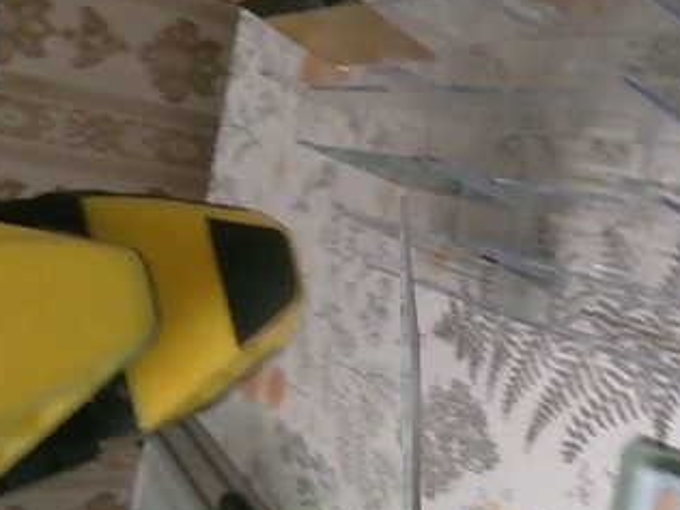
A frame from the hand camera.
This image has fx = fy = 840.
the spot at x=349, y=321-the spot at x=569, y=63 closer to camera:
The spot at x=569, y=63
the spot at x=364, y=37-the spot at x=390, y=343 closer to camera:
The spot at x=364, y=37
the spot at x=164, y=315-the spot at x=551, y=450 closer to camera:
The spot at x=164, y=315
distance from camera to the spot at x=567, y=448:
30.9 cm
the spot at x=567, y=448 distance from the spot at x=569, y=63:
15.1 cm
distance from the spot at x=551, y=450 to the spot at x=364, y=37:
17.0 cm
